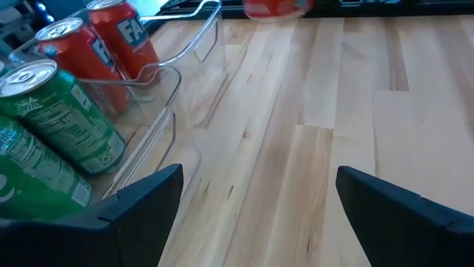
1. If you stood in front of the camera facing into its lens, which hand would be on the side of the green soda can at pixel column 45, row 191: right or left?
right
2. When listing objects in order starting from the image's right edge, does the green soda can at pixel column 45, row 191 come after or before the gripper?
after
